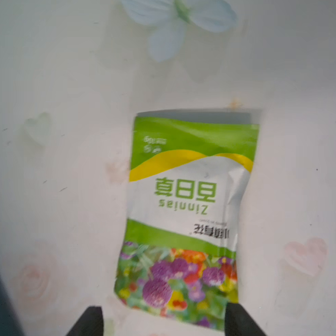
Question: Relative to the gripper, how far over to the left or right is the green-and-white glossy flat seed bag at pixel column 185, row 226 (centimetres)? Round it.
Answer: Probably 3 cm right.

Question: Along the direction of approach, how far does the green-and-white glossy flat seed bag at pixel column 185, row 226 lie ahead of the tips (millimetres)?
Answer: 121 mm forward.

